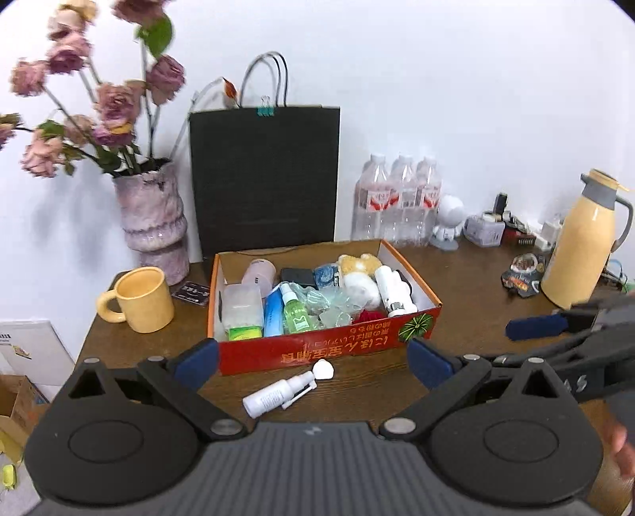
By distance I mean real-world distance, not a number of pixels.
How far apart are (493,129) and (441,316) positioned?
0.538 metres

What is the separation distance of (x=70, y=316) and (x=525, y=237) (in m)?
1.360

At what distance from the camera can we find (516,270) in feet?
1.984

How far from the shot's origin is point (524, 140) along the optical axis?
2.160ft

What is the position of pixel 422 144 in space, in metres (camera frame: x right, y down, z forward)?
(0.252, -0.287, 0.616)

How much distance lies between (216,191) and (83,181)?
34.3 cm

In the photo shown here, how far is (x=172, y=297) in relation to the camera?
0.515 m

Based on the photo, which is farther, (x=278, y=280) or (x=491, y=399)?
(x=278, y=280)

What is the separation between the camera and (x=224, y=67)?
44.5 centimetres

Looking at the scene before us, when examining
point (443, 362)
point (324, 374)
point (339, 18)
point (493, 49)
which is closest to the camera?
point (443, 362)

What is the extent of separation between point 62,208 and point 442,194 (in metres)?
0.937

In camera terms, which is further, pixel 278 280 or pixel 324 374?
pixel 278 280

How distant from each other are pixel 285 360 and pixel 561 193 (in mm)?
1136

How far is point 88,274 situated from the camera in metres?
0.589

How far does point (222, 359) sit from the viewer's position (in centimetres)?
35.5

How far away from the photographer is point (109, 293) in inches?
16.01

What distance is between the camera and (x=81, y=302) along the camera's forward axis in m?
0.619

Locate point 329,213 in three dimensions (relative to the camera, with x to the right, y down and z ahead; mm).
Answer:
(26, -98, 532)

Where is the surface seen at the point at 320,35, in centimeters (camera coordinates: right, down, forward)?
(1.1, -45.0, 44.6)

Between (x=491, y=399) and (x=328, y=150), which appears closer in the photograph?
(x=491, y=399)

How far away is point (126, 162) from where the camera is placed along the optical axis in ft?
1.294

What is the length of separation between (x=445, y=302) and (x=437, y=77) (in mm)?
498

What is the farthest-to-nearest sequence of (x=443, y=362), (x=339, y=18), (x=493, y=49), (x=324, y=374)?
(x=493, y=49)
(x=339, y=18)
(x=324, y=374)
(x=443, y=362)
